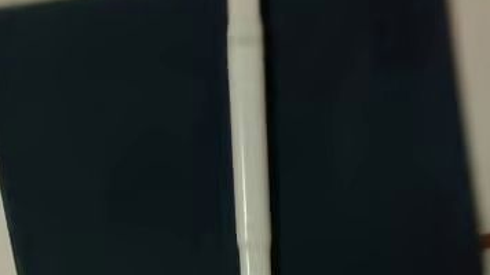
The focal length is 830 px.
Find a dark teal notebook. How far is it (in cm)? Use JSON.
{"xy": [105, 96], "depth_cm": 37.9}
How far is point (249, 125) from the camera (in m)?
0.376
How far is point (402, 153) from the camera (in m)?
0.381
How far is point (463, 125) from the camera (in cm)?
38.2
